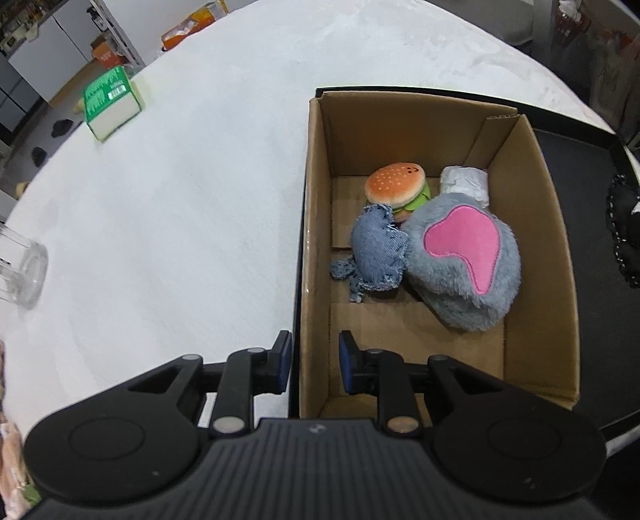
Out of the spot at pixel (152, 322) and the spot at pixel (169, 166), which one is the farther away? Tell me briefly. Farther: the spot at pixel (169, 166)
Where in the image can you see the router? I can't tell, because I don't see any router.
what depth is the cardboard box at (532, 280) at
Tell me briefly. Depth: 5.8 inches.
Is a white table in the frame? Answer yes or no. yes
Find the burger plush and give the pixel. (394, 184)
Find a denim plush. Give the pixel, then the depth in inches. (378, 254), 6.7 inches
